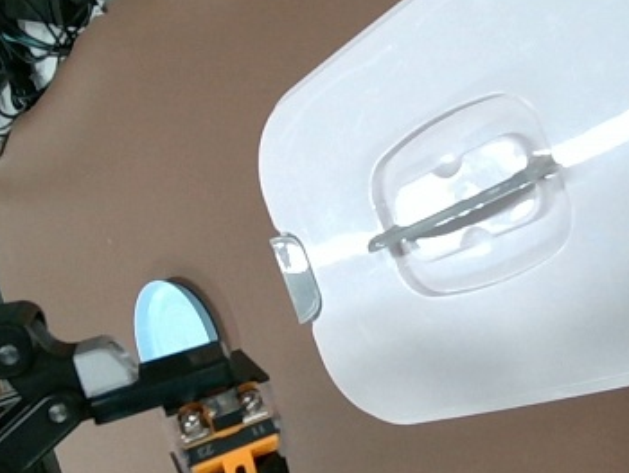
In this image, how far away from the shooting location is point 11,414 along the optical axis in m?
0.265

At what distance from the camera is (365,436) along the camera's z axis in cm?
70.5

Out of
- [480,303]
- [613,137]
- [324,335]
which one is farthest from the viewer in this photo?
[324,335]

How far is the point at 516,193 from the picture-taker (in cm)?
36.1

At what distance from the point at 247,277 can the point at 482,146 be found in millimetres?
469

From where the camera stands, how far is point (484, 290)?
0.388 meters

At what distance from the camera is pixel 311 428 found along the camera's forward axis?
0.767 m

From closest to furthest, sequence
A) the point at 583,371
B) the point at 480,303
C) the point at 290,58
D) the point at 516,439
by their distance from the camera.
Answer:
the point at 583,371, the point at 480,303, the point at 516,439, the point at 290,58

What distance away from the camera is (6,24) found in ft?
3.494

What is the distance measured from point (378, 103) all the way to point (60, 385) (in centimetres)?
24.4

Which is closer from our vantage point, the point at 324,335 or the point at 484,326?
the point at 484,326

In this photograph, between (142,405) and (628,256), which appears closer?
(142,405)

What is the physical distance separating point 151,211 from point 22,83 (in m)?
0.354

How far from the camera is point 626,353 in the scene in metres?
0.333

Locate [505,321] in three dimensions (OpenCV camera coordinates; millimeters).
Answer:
(108, 48, 382)

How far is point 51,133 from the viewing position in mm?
1096

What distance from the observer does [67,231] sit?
1118mm

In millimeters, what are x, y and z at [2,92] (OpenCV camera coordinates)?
(-492, -228, 1164)

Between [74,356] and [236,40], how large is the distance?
0.532 meters

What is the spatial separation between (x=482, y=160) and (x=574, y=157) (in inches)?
2.14

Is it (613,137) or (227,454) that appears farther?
(613,137)

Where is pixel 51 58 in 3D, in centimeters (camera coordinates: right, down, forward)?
(-37.6, -25.6, 105.0)

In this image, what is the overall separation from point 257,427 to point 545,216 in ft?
0.630
